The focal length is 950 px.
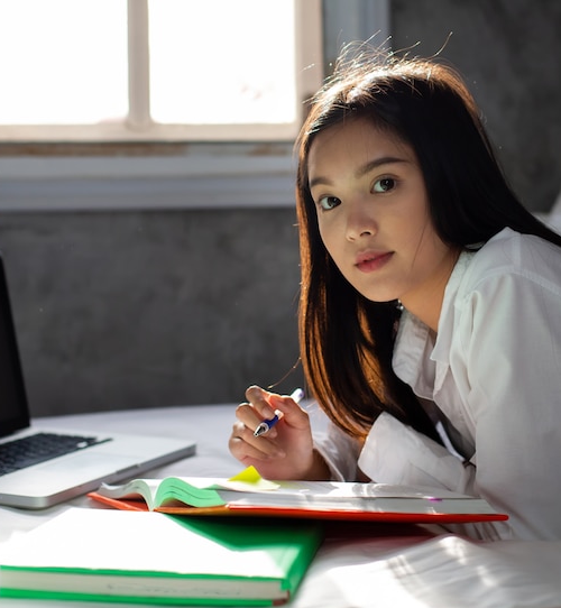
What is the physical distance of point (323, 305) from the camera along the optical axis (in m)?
1.40

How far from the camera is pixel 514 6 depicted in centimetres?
234

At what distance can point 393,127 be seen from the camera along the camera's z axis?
3.90 ft

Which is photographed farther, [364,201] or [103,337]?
[103,337]

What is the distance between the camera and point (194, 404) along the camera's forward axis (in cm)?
224

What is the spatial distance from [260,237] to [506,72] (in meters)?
0.74

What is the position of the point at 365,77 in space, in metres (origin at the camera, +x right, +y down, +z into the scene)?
(0.11, -0.29, 1.24)

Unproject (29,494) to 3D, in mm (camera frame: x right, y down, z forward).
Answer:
(-292, 221, 1106)

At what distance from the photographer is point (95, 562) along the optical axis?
77 centimetres

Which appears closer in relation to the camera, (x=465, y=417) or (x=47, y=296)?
(x=465, y=417)

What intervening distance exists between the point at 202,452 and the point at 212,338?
0.84m

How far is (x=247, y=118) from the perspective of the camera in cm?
226

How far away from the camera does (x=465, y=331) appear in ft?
3.53

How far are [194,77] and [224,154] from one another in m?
0.20

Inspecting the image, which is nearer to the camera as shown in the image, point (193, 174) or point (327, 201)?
point (327, 201)

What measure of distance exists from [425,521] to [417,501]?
3 centimetres

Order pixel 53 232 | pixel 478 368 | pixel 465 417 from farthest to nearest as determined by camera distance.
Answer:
pixel 53 232 → pixel 465 417 → pixel 478 368

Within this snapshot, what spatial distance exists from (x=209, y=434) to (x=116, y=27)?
1.08 m

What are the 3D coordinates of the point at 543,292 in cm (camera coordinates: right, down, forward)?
(29, -1, 104)

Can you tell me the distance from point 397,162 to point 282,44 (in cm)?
118

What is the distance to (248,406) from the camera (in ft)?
3.84

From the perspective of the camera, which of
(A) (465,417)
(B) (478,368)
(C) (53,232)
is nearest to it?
(B) (478,368)

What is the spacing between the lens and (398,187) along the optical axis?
46.3 inches
